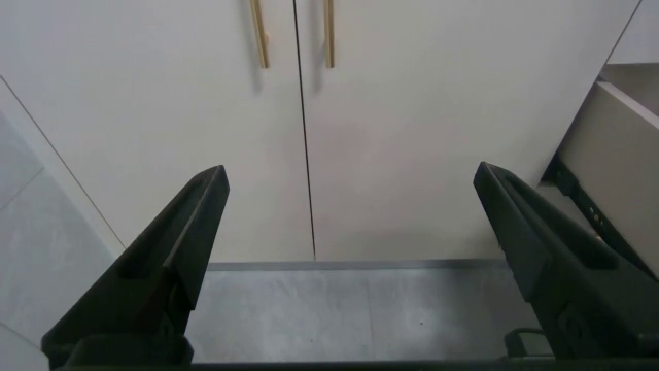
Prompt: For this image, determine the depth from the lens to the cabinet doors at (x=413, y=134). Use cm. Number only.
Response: 50

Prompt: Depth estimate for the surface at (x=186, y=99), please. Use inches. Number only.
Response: 18

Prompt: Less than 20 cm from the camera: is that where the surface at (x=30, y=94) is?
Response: No

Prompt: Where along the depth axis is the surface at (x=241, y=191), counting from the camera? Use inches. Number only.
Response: 23

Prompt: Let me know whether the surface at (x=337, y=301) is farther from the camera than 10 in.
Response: Yes

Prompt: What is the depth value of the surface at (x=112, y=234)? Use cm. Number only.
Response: 65

